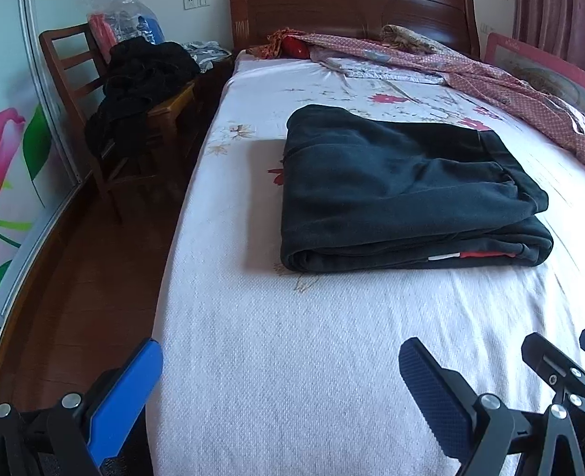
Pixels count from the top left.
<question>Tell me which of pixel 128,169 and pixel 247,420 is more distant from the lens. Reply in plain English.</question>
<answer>Depth comparison of pixel 128,169 and pixel 247,420: the farther is pixel 128,169.</answer>
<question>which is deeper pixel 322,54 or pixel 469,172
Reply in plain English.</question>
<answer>Of pixel 322,54 and pixel 469,172, the camera is farther from pixel 322,54.</answer>
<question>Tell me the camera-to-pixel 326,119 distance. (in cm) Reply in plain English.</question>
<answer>The estimated depth of pixel 326,119 from the camera is 32.6 cm.</answer>
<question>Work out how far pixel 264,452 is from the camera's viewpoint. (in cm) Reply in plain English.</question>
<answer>The camera is separated from pixel 264,452 by 12.0 cm.</answer>
